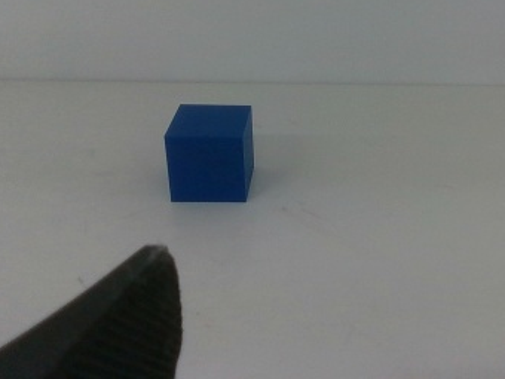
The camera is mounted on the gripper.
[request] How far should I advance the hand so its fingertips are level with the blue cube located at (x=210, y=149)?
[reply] About 30.8 cm.
